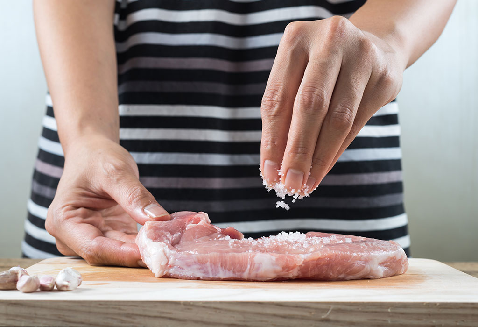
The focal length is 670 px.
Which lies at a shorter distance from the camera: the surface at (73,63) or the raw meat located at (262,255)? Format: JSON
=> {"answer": "raw meat located at (262,255)"}
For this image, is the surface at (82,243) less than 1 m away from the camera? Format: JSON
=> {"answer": true}
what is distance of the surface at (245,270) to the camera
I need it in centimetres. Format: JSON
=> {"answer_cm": 48.1}
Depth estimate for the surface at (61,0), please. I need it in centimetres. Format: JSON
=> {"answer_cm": 65.0}
